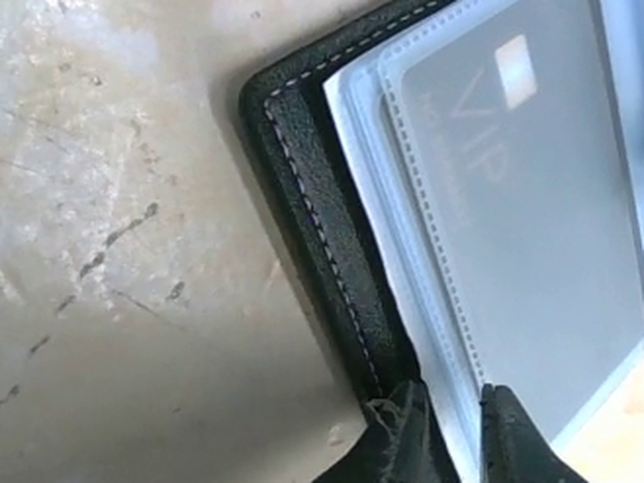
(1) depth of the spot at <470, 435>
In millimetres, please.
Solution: 155 millimetres from the camera.
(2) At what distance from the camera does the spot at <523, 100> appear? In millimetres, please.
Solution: Looks like 149 millimetres.
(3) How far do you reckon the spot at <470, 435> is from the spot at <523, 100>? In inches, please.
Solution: Just about 2.5 inches.
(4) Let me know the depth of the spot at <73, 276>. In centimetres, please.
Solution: The spot at <73, 276> sits about 11.3 centimetres away.
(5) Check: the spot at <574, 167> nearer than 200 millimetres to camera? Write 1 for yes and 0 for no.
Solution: 1
